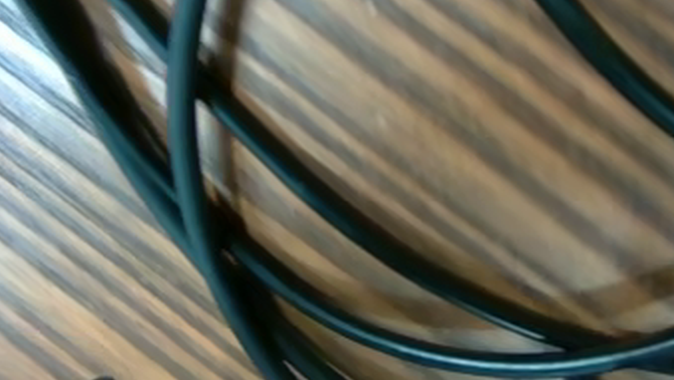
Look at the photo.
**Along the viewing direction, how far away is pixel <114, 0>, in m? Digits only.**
0.091

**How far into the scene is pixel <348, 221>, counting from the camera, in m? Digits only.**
0.094

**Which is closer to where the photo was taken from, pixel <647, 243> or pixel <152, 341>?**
pixel <647, 243>

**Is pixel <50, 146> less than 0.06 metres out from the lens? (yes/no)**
no

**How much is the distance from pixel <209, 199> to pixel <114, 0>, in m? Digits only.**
0.032

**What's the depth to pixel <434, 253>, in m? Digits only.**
0.093

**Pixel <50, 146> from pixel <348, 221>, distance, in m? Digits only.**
0.052

